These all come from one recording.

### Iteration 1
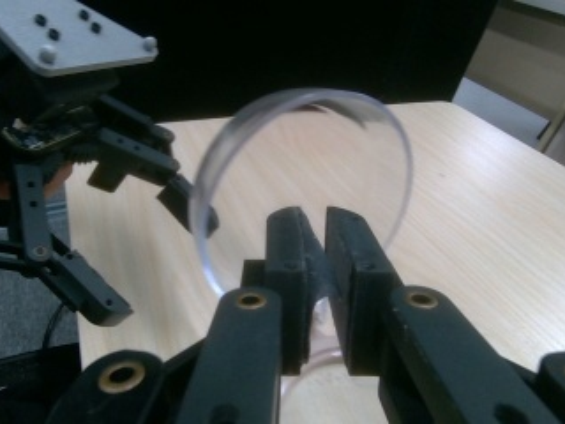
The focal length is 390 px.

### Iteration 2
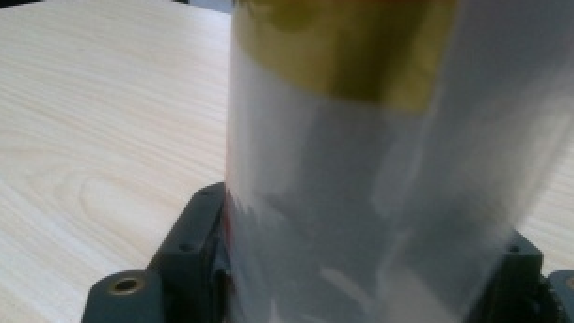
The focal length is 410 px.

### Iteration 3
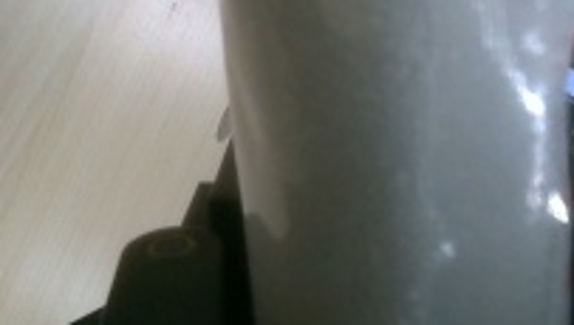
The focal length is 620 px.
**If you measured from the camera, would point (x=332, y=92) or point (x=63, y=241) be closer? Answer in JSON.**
{"result": "point (x=332, y=92)"}

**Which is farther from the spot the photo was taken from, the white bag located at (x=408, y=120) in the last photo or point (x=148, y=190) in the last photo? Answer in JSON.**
{"result": "point (x=148, y=190) in the last photo"}

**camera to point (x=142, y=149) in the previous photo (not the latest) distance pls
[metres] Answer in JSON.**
{"result_m": 0.267}

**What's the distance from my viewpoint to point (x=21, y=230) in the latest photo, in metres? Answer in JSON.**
{"result_m": 0.315}

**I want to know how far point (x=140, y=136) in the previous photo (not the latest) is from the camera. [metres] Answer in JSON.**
{"result_m": 0.280}

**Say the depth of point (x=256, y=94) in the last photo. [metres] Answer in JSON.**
{"result_m": 0.065}

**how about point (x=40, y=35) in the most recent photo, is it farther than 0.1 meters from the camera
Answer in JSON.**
{"result": true}

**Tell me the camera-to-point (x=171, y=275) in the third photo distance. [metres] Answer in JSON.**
{"result_m": 0.070}

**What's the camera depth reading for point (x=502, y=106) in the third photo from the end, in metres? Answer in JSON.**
{"result_m": 2.516}

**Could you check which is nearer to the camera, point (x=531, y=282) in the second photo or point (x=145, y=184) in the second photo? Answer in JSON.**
{"result": "point (x=531, y=282) in the second photo"}

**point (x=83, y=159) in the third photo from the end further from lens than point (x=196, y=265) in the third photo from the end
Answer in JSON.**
{"result": false}

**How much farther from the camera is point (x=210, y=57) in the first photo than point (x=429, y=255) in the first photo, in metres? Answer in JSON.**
{"result_m": 0.607}

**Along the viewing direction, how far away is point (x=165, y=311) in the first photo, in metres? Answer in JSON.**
{"result_m": 0.260}

